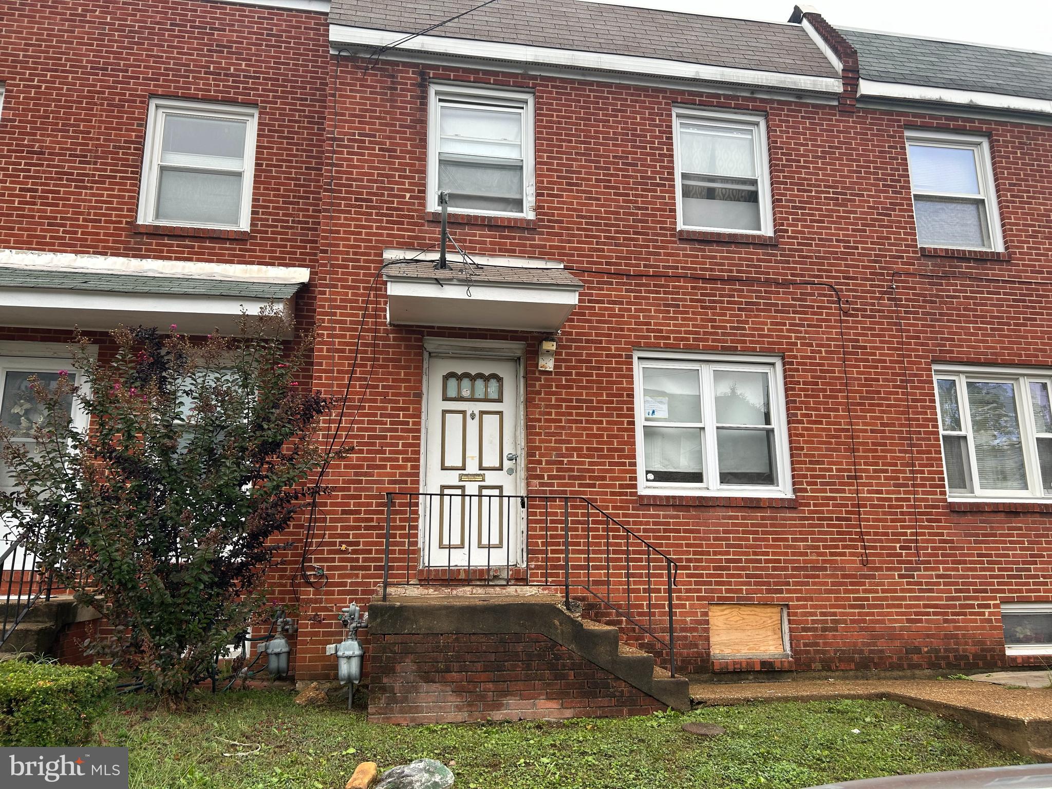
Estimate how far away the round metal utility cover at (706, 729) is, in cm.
550.4
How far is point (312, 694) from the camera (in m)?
6.180
